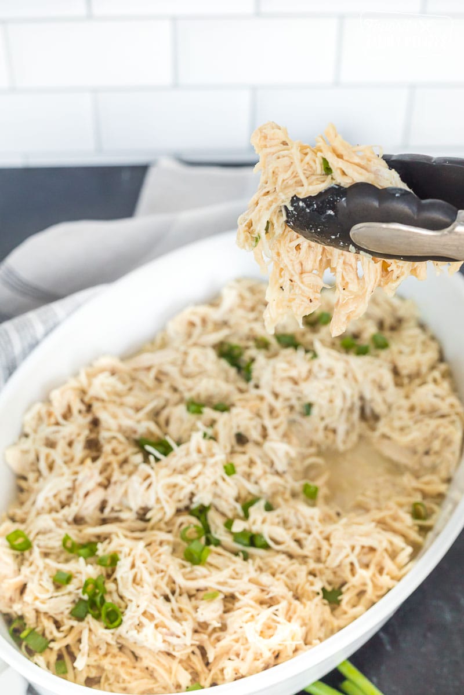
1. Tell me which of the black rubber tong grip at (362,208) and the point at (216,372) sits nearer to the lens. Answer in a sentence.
Looking at the black rubber tong grip at (362,208) and the point at (216,372), what sits nearer the lens is the black rubber tong grip at (362,208).
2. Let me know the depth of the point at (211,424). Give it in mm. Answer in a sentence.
The point at (211,424) lies at roughly 709 mm from the camera.
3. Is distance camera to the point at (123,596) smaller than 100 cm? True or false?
True
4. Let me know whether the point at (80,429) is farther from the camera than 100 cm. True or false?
False
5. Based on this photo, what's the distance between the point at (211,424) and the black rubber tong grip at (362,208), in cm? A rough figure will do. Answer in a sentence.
The straight-line distance between the point at (211,424) and the black rubber tong grip at (362,208) is 22 cm.
